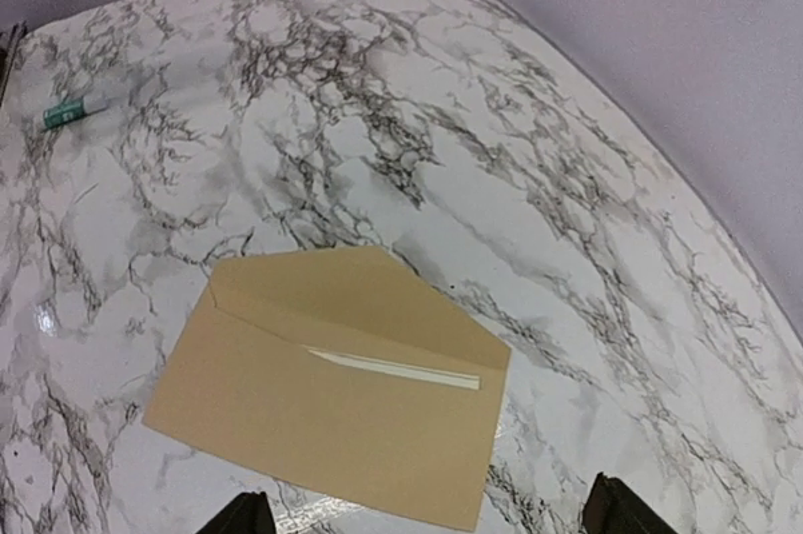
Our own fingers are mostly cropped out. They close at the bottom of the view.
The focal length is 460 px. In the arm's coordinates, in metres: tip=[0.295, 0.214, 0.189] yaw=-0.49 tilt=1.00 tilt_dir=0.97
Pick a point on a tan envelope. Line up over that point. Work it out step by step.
Tan envelope: pixel (322, 369)
Where the gripper would land: (365, 527)
Error right in the picture ≈ -0.030 m
Error up in the picture ≈ 0.099 m
Picture right, in the arm's axes = (cos(yaw), sin(yaw)) = (cos(-0.49), sin(-0.49)) = (0.882, -0.471)
Picture up, in the arm's axes = (-sin(yaw), cos(yaw)) = (0.471, 0.882)
Move = error right × picture right + error up × picture up = -0.030 × (0.882, -0.471) + 0.099 × (0.471, 0.882) = (0.020, 0.101) m
New position = tip + move = (0.295, 0.214) + (0.020, 0.101) = (0.315, 0.315) m
Distance to move = √(0.020² + 0.101²) = 0.103 m
Lined up to begin with (within 0.02 m)? 0.103 ≥ 0.02, so no
